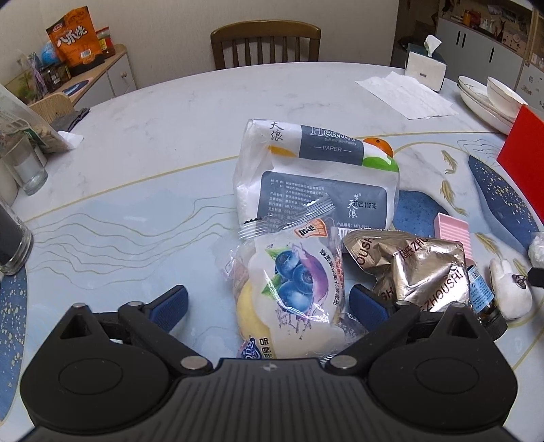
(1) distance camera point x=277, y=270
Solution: Measured from the camera, point x=277, y=270 is 124 millimeters away.
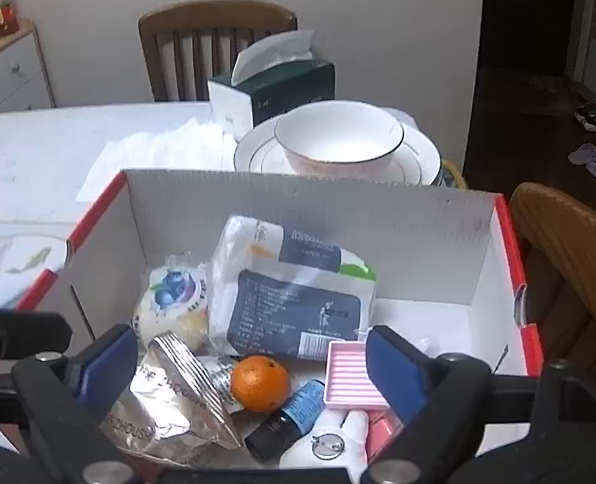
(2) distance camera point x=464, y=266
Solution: Measured from the camera, point x=464, y=266 is 352 millimeters away.
